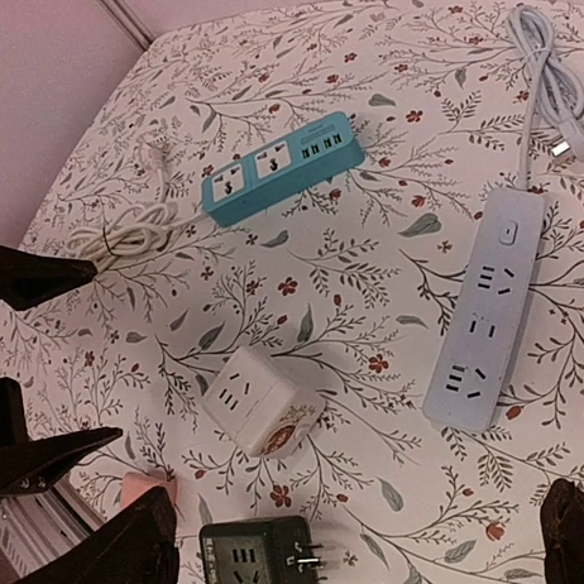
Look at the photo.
> Estimate the white plug at pixel (254, 402)'s real width, not how big it looks in the image. Roughly is fine. Tell me briefly.
Around 7 centimeters, I'd say.
> What is the distance between the adapter at pixel (321, 149) and the white plug at pixel (254, 402), measured point to point? Roughly is fine. Tell me briefly.
It comes to 22 centimeters.
